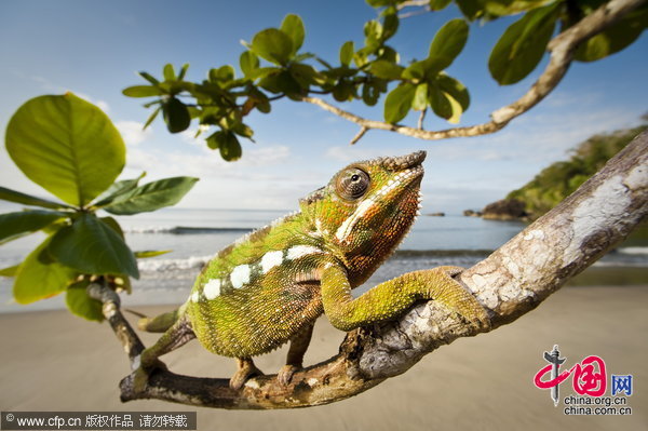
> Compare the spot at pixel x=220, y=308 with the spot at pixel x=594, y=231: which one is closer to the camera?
spot at pixel x=594, y=231
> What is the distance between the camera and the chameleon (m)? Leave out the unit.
0.162
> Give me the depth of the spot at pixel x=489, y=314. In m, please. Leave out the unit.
0.118
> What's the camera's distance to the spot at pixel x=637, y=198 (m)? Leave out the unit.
0.104
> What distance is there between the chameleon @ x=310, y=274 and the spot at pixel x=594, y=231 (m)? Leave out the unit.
0.101
